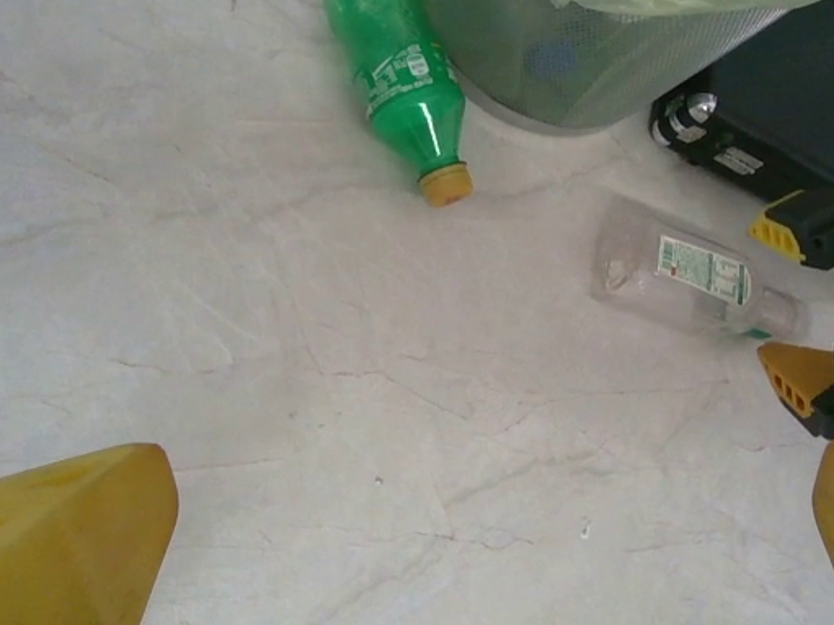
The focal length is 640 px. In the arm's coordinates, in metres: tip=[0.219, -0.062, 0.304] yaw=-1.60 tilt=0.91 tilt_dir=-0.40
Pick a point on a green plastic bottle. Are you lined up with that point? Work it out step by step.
Green plastic bottle: at (376, 12)
Going straight down, the gripper lands at: (261, 484)
Offset right in the image ≈ 0.029 m
Offset up in the image ≈ 0.267 m
Image right, in the arm's axes = (cos(yaw), sin(yaw)) = (cos(-1.60), sin(-1.60)) = (-0.029, -1.000)
Image up, in the arm's axes = (-sin(yaw), cos(yaw)) = (1.000, -0.029)
Move = offset right × image right + offset up × image up = 0.029 × (-0.029, -1.000) + 0.267 × (1.000, -0.029) = (0.266, -0.037) m
New position = tip + move = (0.219, -0.062) + (0.266, -0.037) = (0.485, -0.099) m
Distance to move = √(0.266² + (-0.037)²) = 0.269 m
Lined up (within 0.02 m)? 0.269 ≥ 0.02, so no
